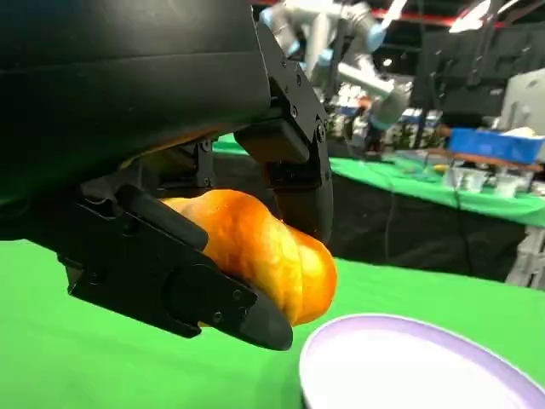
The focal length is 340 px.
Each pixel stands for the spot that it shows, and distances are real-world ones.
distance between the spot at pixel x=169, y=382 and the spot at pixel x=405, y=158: 144.2 cm
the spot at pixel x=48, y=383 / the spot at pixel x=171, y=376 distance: 8.6 cm
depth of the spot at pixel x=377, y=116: 169.6 cm
